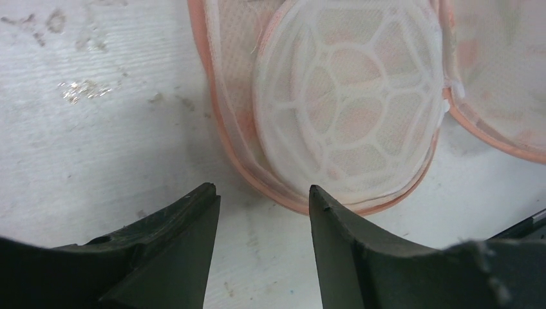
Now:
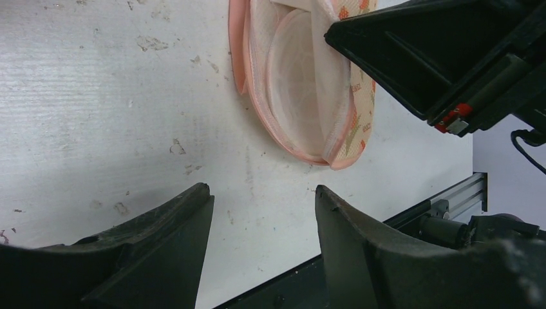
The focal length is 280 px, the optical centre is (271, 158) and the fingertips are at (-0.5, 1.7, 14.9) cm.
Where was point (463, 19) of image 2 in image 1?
out of view
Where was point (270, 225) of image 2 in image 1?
[286, 289]
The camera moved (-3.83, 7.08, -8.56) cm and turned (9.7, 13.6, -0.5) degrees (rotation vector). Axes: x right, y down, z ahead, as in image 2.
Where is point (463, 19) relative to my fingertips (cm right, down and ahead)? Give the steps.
Same point in image 1: out of view, so can't triangulate
Depth ~ 13.6 cm
Right of the camera ~ 9.5 cm
Down from the camera ~ -6.8 cm
Offset = (right, down, depth) - fingertips = (9.5, -6.8, 13.6) - (-0.5, 1.7, 14.9) = (10.0, -8.5, -1.3) cm
Between the fingers? no
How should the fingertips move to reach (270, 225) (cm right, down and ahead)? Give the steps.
Same point in image 1: (286, 289)
Lens distortion: small
With the camera's turn undone = (286, 289) rotated by (-9.7, -13.6, 0.5) degrees = (215, 355)
Disparity in y = 355 - 225 = 130 px
Pixels from centre = 355 - 158 = 197 px
Depth = (focal length * move down - pixels from centre * move ahead) / disparity = (280 * 7.08 - 197 * (-8.56)) / 130 = (1982.4 - (-1686.32)) / 130 = 3668.72 / 130 = 28.2 cm
Right of the camera = (x - centre x) * depth / focal length = (270 - 271) * 28.2 / 280 = -0.1 cm
Down from the camera = (y - centre y) * depth / focal length = (225 - 158) * 28.2 / 280 = 6.7 cm
Offset = (right, down, depth) - fingertips = (-0.1, 6.7, 28.2) - (-0.5, 1.7, 14.9) = (0.4, 5.0, 13.3) cm
Between the fingers? no
